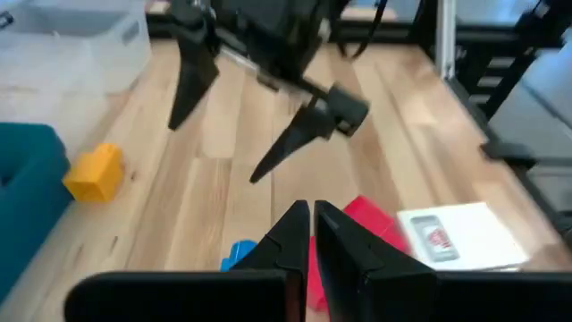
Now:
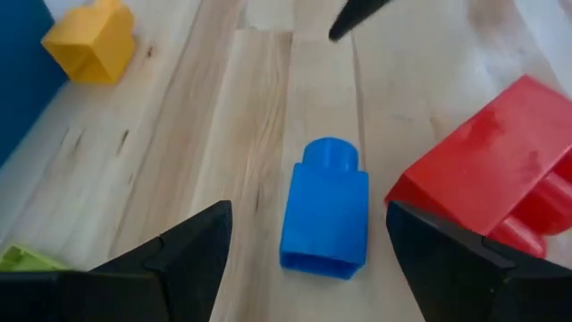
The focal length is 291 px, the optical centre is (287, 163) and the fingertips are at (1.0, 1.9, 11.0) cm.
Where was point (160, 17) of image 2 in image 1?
[140, 149]
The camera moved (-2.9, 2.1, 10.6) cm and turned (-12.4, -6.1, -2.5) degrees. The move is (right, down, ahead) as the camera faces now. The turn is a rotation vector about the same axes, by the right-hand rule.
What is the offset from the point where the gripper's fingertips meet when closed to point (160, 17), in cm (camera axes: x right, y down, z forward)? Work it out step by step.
In image 1: (140, 149)
Lens distortion: small
Corrected for the turn = (140, 149) rotated by (12.4, 6.1, 2.5) degrees = (175, 81)
Parallax in y = 81 - 17 = 64 px
Pixels from centre = 81 - 163 = -82 px
Depth = (focal length * move down - pixels from centre * move ahead) / parallax = (291 * 2.1 - (-82) * 10.6) / 64 = (611.1 - (-869.2)) / 64 = 1480.3 / 64 = 23.1 cm
Right of the camera ~ -10.3 cm
Down from the camera ~ -11.8 cm
From the fingertips = (right, down, depth) - fingertips = (-10.3, -11.8, 23.1) - (1.0, 1.9, 11.0) = (-11.3, -13.7, 12.1) cm
Between the fingers? no
